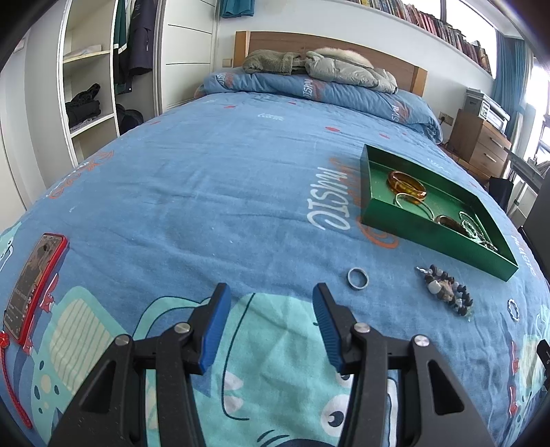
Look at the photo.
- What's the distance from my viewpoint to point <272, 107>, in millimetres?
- approx. 680 mm
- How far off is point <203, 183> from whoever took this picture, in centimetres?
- approx. 25.5 cm
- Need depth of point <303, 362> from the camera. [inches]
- approx. 4.7 in
